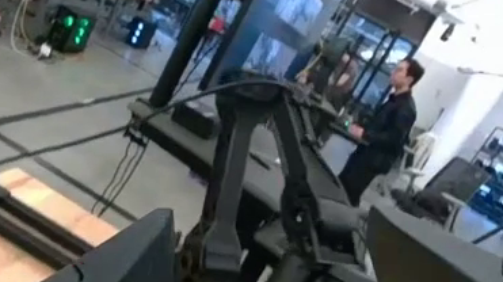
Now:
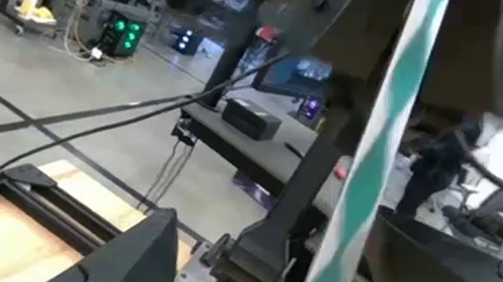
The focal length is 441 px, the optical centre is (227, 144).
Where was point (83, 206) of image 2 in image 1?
[37, 214]
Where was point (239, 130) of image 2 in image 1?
[188, 130]
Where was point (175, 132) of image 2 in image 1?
[127, 133]
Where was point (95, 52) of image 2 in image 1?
[44, 49]
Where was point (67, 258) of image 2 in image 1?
[25, 265]
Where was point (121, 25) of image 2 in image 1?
[70, 20]
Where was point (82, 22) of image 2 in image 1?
[28, 18]
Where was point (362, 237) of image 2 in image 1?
moved
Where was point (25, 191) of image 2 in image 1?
out of view
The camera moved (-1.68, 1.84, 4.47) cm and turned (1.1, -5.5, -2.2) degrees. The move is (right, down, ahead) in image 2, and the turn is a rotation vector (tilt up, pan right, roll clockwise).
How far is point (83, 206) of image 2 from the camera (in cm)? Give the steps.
Match in image 1: (37, 214)
Lens distortion: small
With the camera's turn undone = (37, 214) rotated by (-1.1, 5.5, 2.2) degrees = (82, 214)
Shift in y = 214 − 206 = 8 px, too small to triangulate
Depth by eye ≈ 68.6 cm
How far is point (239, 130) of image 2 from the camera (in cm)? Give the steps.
Match in image 1: (188, 130)
Lens distortion: small
With the camera's turn undone = (188, 130) rotated by (-1.1, 5.5, 2.2) degrees = (231, 138)
Shift in x = 231 − 239 = -8 px, too small to triangulate
Depth by eye ≈ 102.7 cm
